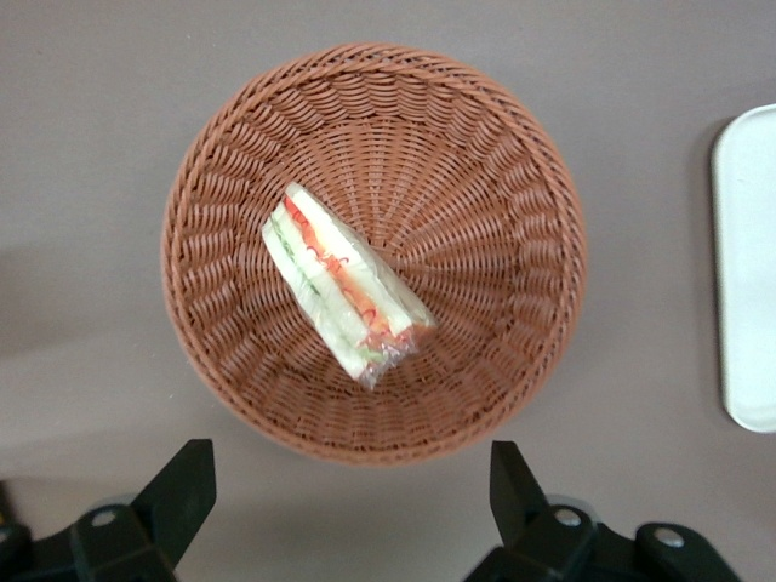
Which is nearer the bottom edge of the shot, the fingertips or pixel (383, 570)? pixel (383, 570)
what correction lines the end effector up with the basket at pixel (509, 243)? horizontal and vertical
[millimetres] right by 105, then up by 60
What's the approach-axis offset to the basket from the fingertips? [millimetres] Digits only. 211
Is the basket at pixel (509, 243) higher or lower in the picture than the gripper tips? higher
